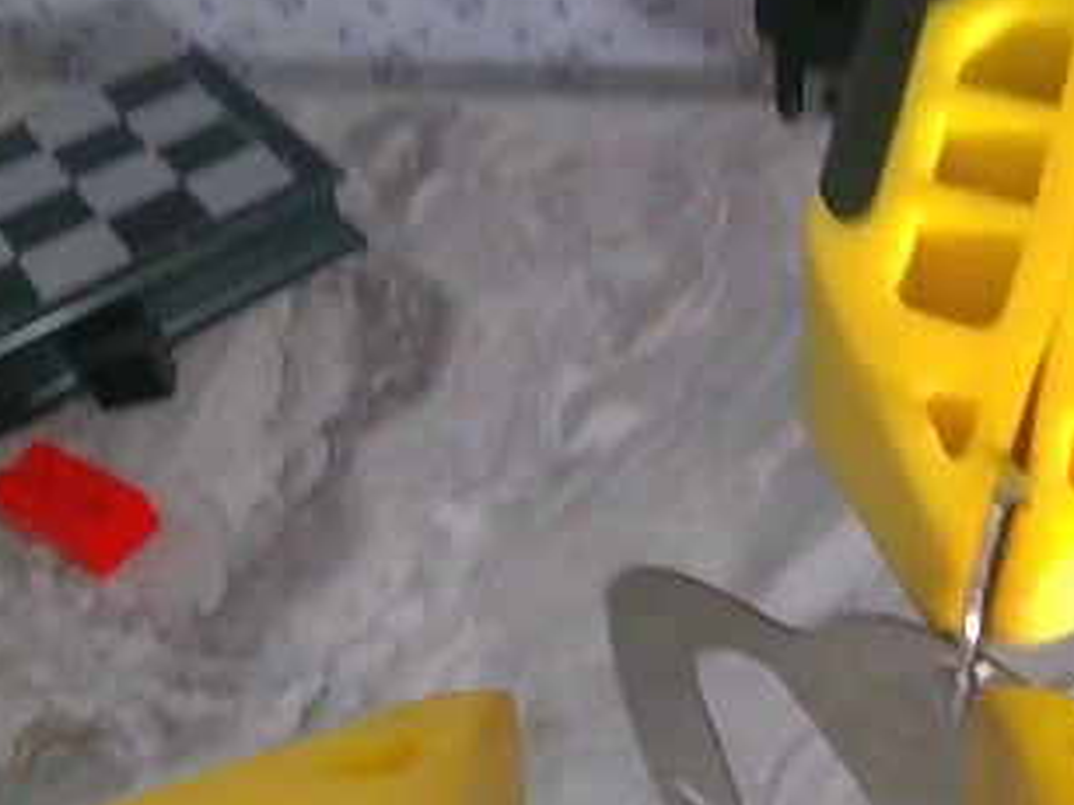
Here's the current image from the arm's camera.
- Which half, bottom or top, does the small red block at pixel (61, 498) occupy after the frame is given a three-quarter turn anticlockwise?
1. bottom 2. top
- 2.
- Which side edge of the image, left or right, would the small red block at pixel (61, 498) reach first if pushed sideways along the shortest route out?
1. left 2. right
- 1.
